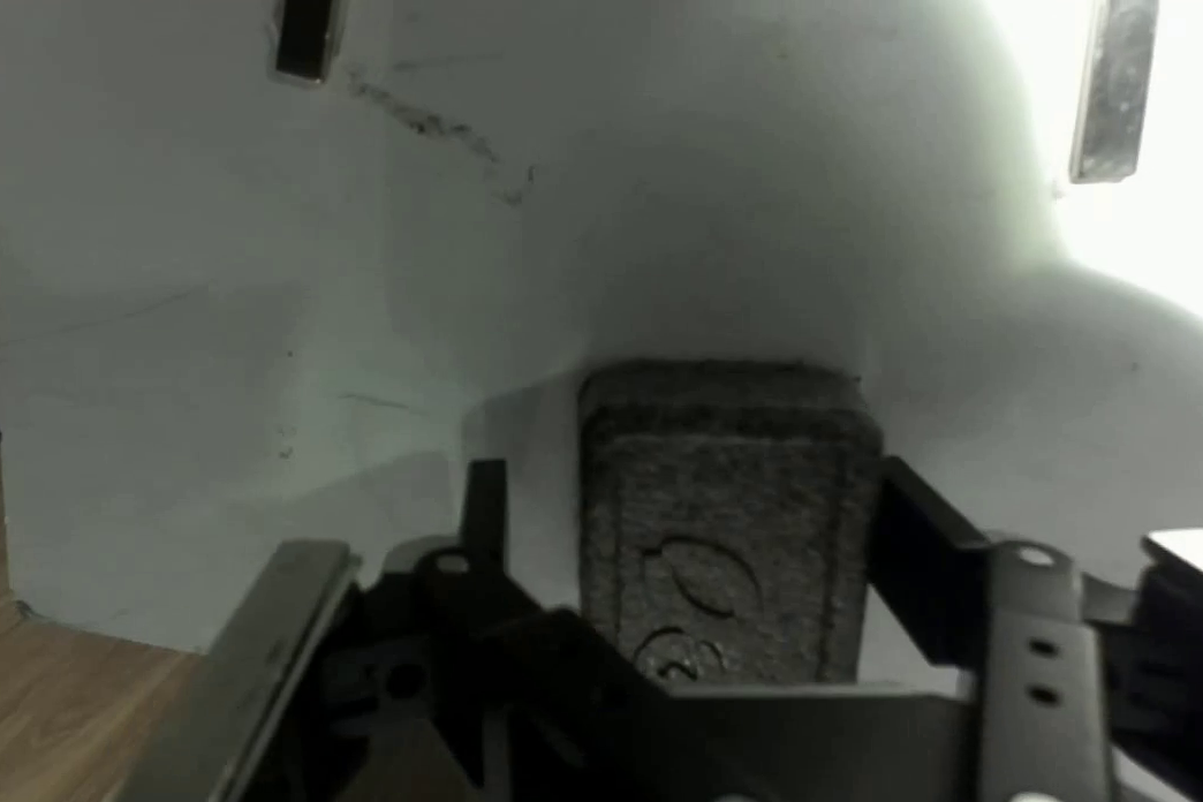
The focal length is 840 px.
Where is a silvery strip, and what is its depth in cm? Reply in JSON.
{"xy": [1116, 97], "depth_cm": 14.1}
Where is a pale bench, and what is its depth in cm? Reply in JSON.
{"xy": [205, 229], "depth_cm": 17.1}
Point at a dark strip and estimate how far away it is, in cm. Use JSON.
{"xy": [307, 42], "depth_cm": 15.8}
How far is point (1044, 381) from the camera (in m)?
0.155
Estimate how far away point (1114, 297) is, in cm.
15.0
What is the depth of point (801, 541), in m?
0.137
